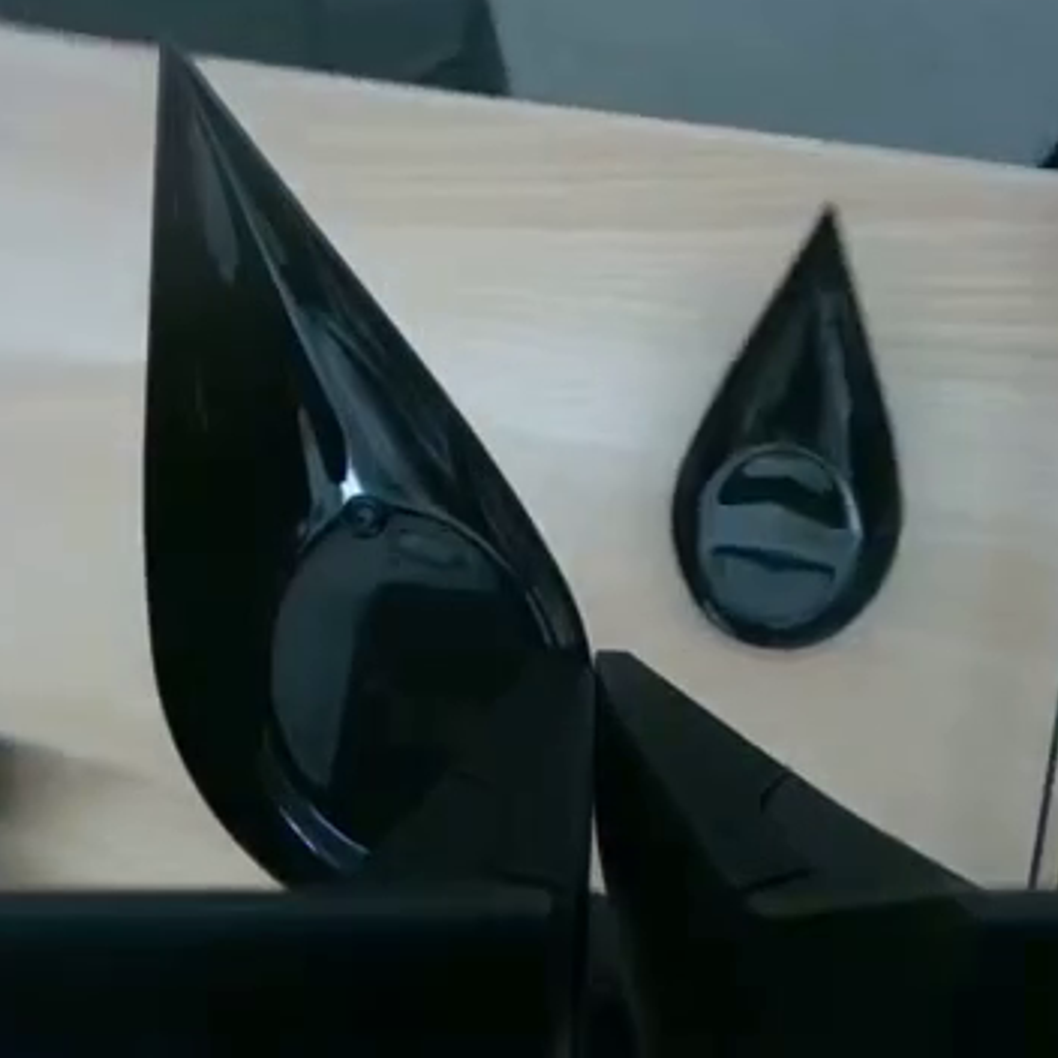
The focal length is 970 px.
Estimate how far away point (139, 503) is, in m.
0.269
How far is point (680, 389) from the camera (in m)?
0.247
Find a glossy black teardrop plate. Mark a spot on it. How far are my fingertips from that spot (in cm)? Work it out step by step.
Where the fingertips would meet: pixel (590, 685), depth: about 10.9 cm
Glossy black teardrop plate: pixel (785, 506), depth: about 22.2 cm
Forward = object depth - fingertip depth = 22.2 - 10.9 = 11.3 cm
Right of the fingertips: about 5.6 cm
Down from the fingertips: about -2.2 cm
Straight-line distance = sqrt(forward^2 + right^2 + down^2) = sqrt(11.3^2 + 5.6^2 + (-2.2)^2) = 12.8 cm
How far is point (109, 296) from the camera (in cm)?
27.7
